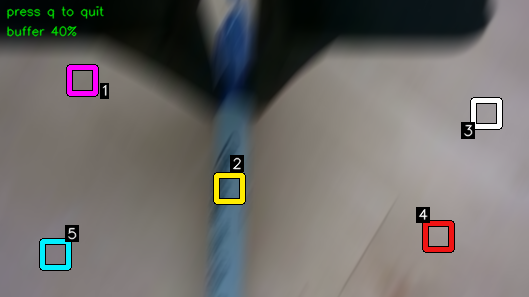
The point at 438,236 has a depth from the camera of 3 in.
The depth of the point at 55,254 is 3 in.
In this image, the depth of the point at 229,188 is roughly 3 in.
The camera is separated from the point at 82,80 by 4 in.
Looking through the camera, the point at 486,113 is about 4 in away.
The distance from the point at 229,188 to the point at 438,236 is 3 in.
